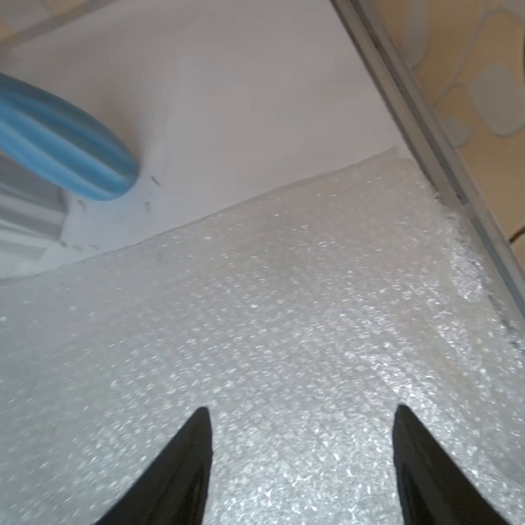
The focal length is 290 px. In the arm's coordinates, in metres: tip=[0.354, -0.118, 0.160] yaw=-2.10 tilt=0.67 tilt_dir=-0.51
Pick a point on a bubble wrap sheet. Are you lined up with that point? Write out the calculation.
Bubble wrap sheet: pixel (307, 310)
Where the gripper would land if it went straight down: (300, 364)
Error right in the picture ≈ 0.006 m
Error up in the picture ≈ 0.042 m
Picture right, in the arm's axes = (cos(yaw), sin(yaw)) = (cos(-2.10), sin(-2.10)) = (-0.505, -0.863)
Picture up, in the arm's axes = (-sin(yaw), cos(yaw)) = (0.863, -0.505)
Move = error right × picture right + error up × picture up = 0.006 × (-0.505, -0.863) + 0.042 × (0.863, -0.505) = (0.033, -0.026) m
New position = tip + move = (0.354, -0.118) + (0.033, -0.026) = (0.387, -0.144) m
Length of the move = √(0.033² + (-0.026)²) = 0.042 m
Lined up (within 0.02 m)? 0.042 ≥ 0.02, so no
